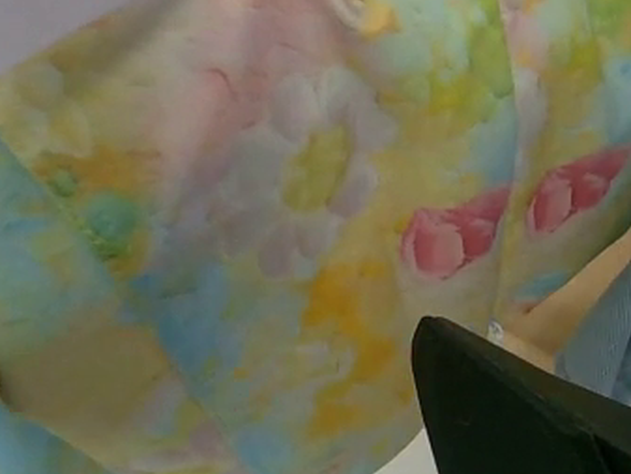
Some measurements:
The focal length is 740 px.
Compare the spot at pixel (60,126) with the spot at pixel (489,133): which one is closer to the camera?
It's the spot at pixel (60,126).
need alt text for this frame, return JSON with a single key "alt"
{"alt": "Pastel floral fabric seen up close, with a black gripper tip in the lower right corner"}
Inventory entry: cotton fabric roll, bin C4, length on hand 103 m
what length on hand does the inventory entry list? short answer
103 m
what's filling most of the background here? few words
Multicolored pastel patterned fabric
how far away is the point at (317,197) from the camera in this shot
It's roughly 15.6 cm from the lens.
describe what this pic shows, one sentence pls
A close, slightly blurry view of pastel fabric printed with a pale flower and blotches of yellow, blue, orange and pink, with a dark gripper finger at the lower right.
